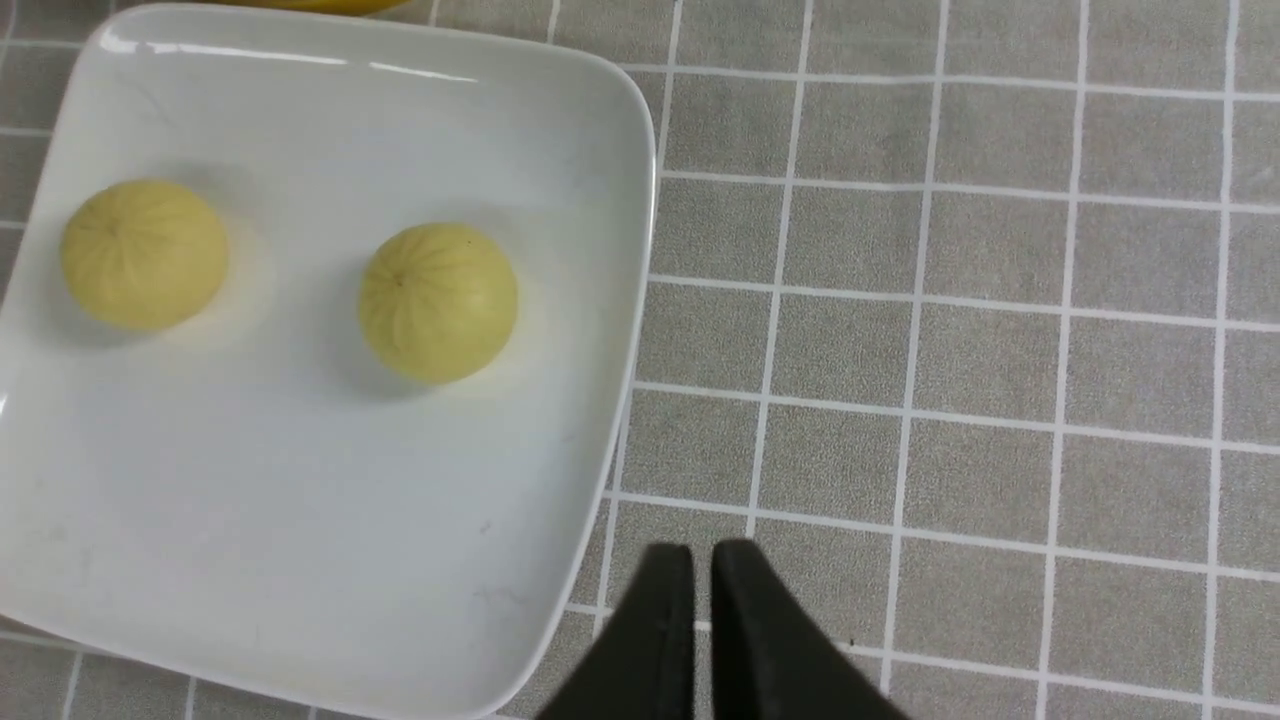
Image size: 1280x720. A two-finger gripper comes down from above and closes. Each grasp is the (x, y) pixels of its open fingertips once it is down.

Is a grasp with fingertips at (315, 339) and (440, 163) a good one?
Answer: No

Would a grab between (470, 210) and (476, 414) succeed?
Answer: Yes

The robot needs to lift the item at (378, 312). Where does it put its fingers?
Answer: [[386, 402], [514, 222]]

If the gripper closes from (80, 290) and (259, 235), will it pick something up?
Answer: Yes

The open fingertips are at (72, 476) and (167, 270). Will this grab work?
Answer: No

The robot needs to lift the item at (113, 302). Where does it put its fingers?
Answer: [[121, 357], [216, 172]]

